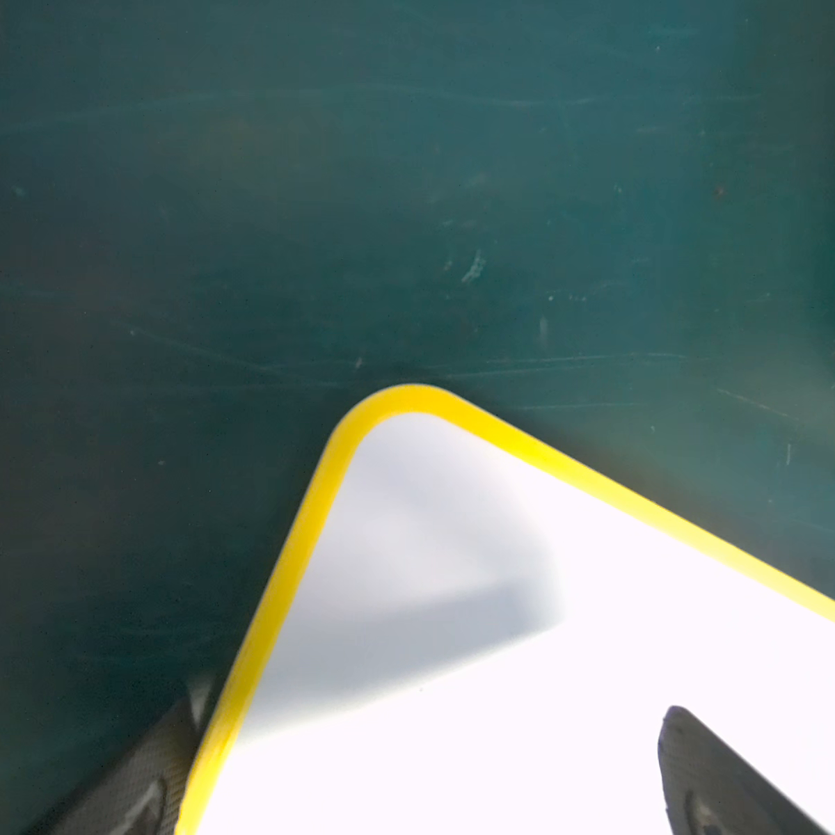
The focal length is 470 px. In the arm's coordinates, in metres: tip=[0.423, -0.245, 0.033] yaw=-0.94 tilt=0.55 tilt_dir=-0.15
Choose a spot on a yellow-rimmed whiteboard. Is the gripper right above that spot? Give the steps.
Yellow-rimmed whiteboard: at (495, 613)
Where the gripper would land: (402, 674)
Error right in the picture ≈ 0.026 m
Error up in the picture ≈ 0.010 m
Picture right, in the arm's axes = (cos(yaw), sin(yaw)) = (cos(-0.94), sin(-0.94)) = (0.590, -0.808)
Picture up, in the arm's axes = (-sin(yaw), cos(yaw)) = (0.808, 0.590)
Move = error right · picture right + error up · picture up = 0.026 · (0.590, -0.808) + 0.010 · (0.808, 0.590) = (0.023, -0.015) m
Target = tip + move = (0.423, -0.245) + (0.023, -0.015) = (0.446, -0.260) m
Distance to move = √(0.023² + (-0.015)²) = 0.027 m
Lined up (within 0.02 m)? 0.027 ≥ 0.02, so no
